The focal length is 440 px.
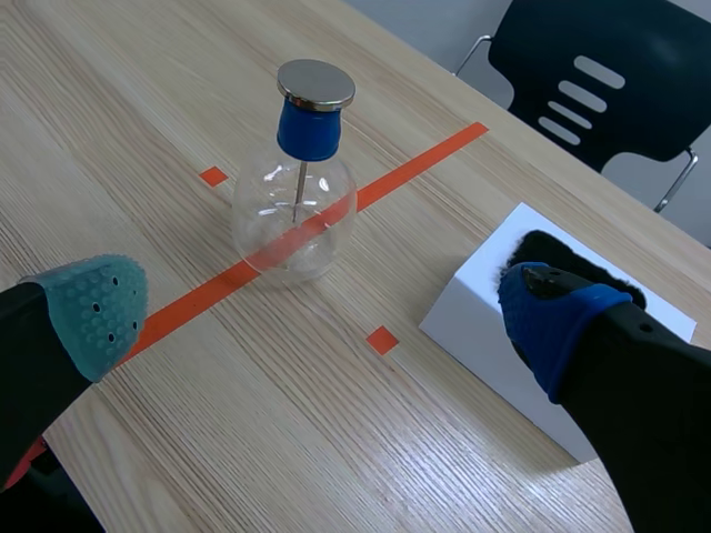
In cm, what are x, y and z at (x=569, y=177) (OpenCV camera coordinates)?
(25.2, -10.7, 52.7)

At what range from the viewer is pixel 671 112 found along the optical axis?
822 millimetres

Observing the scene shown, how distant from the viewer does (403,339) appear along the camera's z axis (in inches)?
13.62

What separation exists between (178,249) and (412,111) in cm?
33.2

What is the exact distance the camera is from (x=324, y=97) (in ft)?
0.811

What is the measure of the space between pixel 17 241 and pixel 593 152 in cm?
107.2

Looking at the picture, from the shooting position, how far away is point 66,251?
32.6 centimetres

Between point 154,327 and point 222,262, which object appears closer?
point 154,327

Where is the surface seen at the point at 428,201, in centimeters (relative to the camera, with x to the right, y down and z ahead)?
(6.7, -6.4, 44.6)

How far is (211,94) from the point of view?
470mm

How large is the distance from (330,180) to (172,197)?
0.542ft

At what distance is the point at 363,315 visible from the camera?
35.0 cm

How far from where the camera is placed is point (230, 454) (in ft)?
0.888

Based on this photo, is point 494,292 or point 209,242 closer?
point 494,292

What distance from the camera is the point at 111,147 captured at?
15.57 inches

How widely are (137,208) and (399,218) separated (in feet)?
0.765

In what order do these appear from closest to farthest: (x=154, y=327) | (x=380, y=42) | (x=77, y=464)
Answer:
(x=77, y=464) → (x=154, y=327) → (x=380, y=42)

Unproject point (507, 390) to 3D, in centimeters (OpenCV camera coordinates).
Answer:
(10.8, 9.4, 32.4)

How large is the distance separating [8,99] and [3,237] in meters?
0.168

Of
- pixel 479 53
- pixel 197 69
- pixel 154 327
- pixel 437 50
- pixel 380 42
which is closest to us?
pixel 154 327

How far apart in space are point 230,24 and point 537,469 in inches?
23.71

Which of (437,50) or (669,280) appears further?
(437,50)

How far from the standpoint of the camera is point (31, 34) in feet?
1.516
